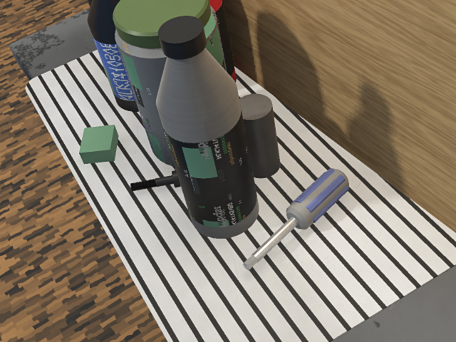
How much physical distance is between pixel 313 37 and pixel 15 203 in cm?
121.9

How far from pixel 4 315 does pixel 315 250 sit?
40.68 inches

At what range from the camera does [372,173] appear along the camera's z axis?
22.62 inches

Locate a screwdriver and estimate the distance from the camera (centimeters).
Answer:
(306, 209), 53.0 centimeters

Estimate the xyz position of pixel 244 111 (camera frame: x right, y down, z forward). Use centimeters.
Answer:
(1.3, -4.8, 54.8)

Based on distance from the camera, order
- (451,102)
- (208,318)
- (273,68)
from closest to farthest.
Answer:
(451,102) → (208,318) → (273,68)

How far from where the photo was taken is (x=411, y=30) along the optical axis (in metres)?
0.438

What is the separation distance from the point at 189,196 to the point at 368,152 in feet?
0.518

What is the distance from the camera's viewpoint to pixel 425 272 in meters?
0.501

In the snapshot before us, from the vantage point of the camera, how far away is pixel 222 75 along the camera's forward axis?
0.460 meters

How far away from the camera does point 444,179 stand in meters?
0.496

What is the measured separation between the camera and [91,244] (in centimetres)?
148.0

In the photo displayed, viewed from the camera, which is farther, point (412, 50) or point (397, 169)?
point (397, 169)

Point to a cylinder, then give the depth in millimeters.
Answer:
(261, 135), 552 millimeters

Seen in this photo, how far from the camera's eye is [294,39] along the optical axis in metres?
0.570

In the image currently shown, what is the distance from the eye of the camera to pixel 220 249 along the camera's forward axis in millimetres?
544

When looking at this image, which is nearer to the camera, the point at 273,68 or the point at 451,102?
the point at 451,102

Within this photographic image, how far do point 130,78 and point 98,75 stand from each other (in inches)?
7.40

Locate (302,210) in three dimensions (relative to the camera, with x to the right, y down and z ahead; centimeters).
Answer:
(5.9, 3.1, 52.9)
